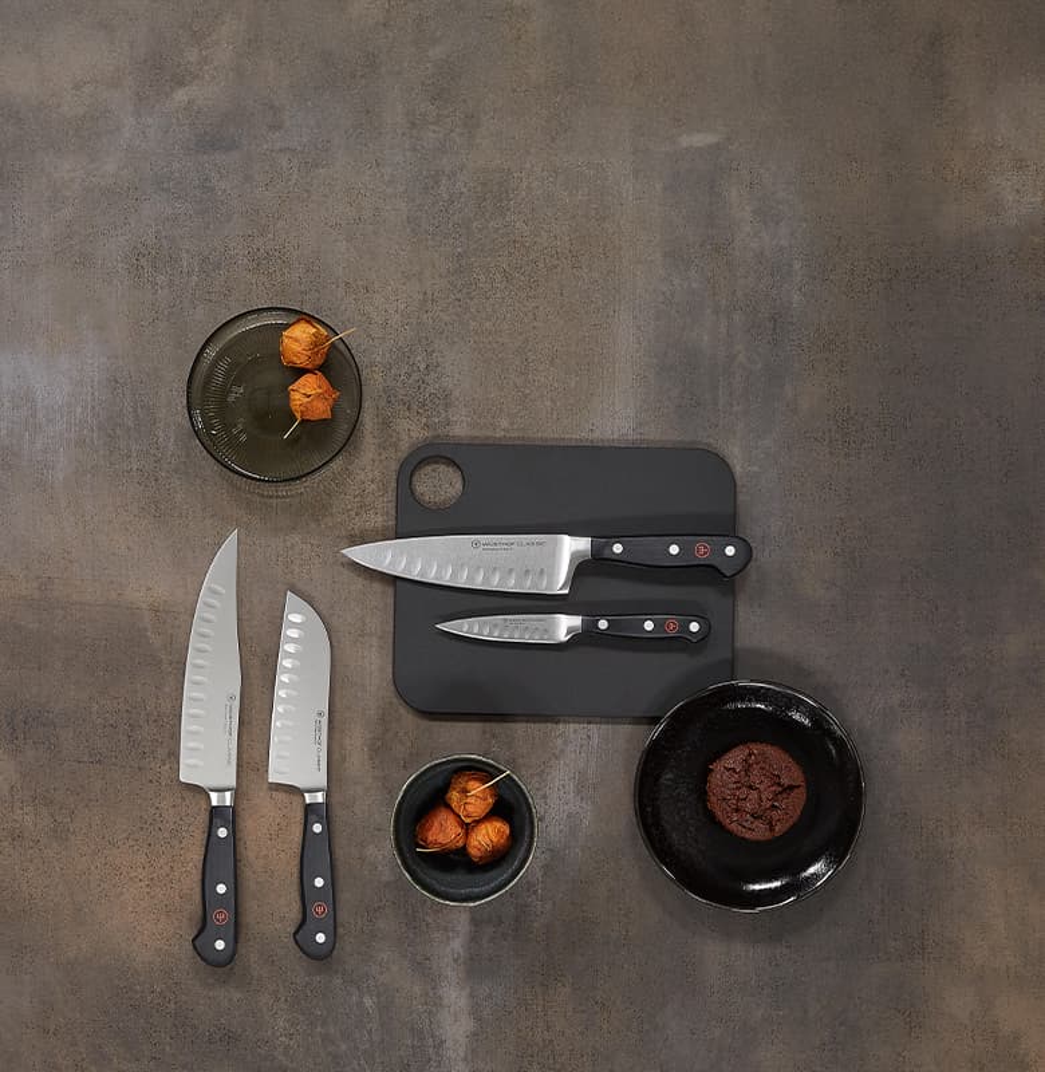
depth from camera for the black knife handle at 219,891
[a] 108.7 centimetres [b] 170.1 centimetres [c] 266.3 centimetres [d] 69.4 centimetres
a
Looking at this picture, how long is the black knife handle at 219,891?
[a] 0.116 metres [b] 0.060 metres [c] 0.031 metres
a
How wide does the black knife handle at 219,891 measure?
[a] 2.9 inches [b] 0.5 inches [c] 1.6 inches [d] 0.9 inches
d
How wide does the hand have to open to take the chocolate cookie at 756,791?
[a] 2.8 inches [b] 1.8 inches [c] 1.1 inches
a
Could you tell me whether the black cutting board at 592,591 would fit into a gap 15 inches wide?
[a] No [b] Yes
b
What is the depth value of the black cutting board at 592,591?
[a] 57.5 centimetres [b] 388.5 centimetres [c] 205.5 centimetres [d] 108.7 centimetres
d
